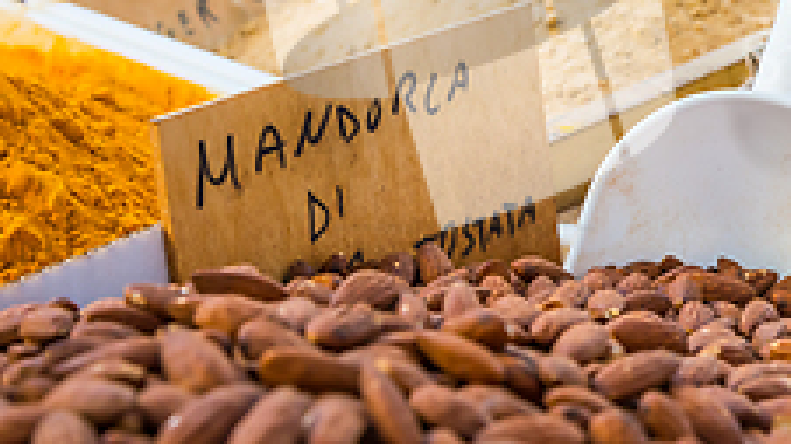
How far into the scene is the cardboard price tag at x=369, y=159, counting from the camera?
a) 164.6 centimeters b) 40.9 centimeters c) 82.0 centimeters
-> c
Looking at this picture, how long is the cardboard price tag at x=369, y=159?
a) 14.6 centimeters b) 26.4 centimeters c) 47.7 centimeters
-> a
